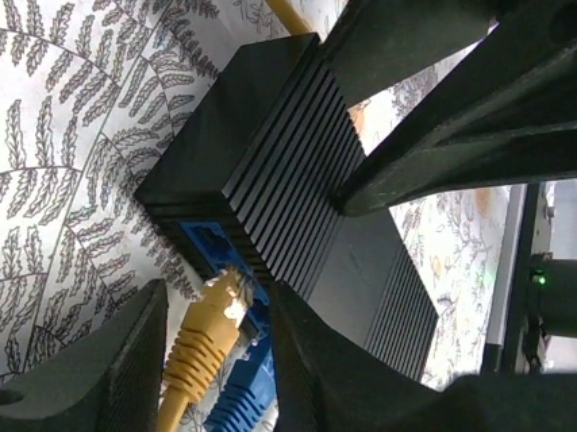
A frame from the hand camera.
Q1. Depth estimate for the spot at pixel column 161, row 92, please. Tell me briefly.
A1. 153 mm, roughly.

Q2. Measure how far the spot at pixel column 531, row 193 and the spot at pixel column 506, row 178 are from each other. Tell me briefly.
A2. Around 358 mm.

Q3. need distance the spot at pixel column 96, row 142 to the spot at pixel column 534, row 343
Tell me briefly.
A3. Best guess: 427 mm.

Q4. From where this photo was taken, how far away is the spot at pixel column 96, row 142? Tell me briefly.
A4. Approximately 134 mm.

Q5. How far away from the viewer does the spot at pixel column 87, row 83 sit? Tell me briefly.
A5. Around 132 mm.

